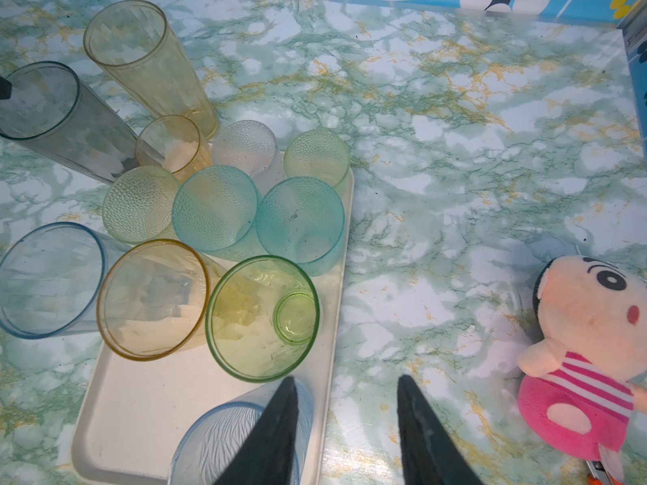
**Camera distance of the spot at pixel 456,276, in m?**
~0.331 metres

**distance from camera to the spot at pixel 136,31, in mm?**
~313 millimetres

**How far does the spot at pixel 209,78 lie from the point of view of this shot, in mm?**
~442 millimetres

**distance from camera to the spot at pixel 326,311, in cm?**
~33.2 centimetres

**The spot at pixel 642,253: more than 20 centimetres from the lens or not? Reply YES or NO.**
YES

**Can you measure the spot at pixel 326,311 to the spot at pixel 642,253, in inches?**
~16.0 inches

